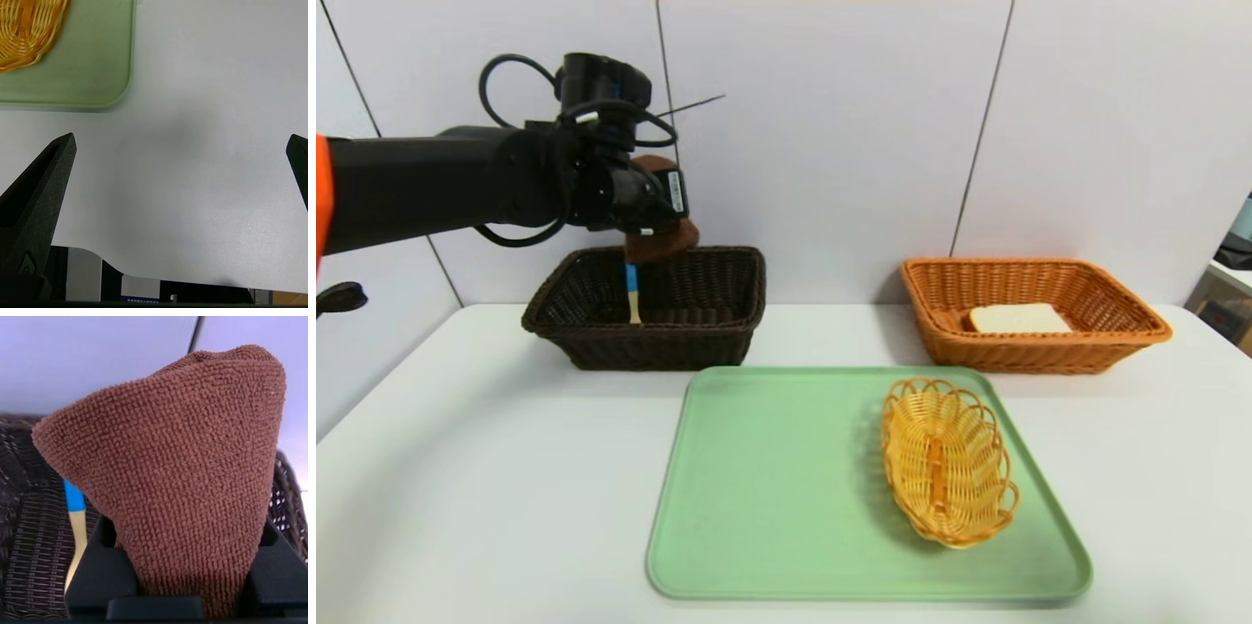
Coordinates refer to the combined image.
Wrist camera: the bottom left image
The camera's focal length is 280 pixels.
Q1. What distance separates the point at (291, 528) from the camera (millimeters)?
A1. 233

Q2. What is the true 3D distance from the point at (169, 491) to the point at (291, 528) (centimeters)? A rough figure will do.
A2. 21

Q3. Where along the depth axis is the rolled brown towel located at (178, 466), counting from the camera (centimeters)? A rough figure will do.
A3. 7

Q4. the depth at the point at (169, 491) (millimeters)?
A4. 68

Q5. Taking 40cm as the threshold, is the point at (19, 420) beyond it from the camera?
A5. no

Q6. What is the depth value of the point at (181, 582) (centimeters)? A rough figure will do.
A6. 7

